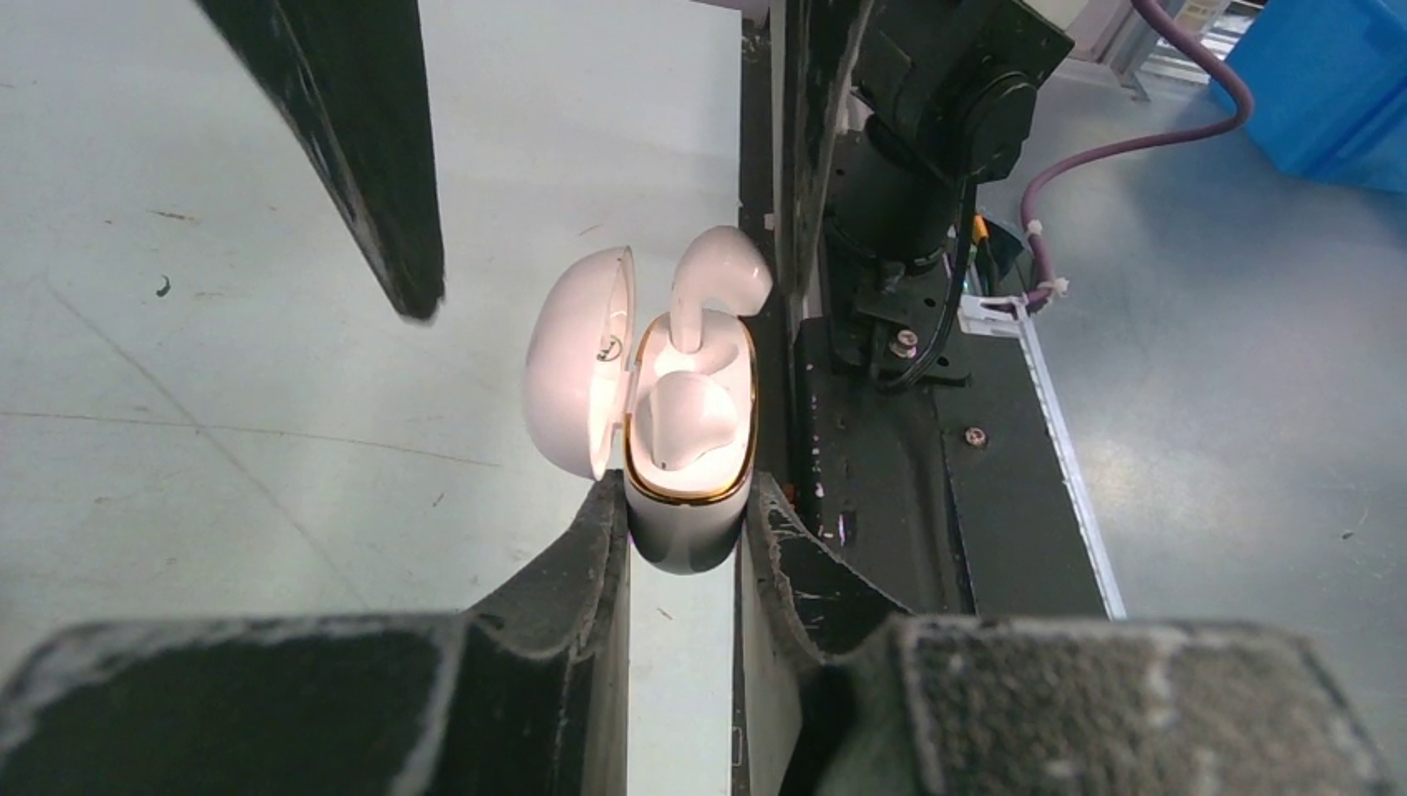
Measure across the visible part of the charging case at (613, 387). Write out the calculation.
Physical span ≈ 4.2 cm
Opposite edges: (533, 336), (751, 476)
Apparent span = √((751 - 533)² + (476 - 336)²) = 259 px
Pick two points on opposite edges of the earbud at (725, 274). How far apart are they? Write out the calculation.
Physical span ≈ 2.0 cm
Opposite edges: (670, 311), (759, 253)
Apparent span = √((759 - 670)² + (311 - 253)²) = 106 px
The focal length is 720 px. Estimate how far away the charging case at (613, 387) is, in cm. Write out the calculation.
Distance = focal length × physical span / apparent span = 720 × 4.2 / 259 = 11.7 cm
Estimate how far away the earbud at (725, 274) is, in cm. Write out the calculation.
Distance = focal length × physical span / apparent span = 720 × 2.0 / 106 = 13.6 cm
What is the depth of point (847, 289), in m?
0.360
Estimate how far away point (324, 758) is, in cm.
3.1
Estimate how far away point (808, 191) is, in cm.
12.3
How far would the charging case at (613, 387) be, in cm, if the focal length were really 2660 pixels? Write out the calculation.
Distance = focal length × physical span / apparent span = 2660 × 4.2 / 259 = 43.1 cm
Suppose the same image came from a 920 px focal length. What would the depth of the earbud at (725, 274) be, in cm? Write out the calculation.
Distance = focal length × physical span / apparent span = 920 × 2.0 / 106 = 17.4 cm
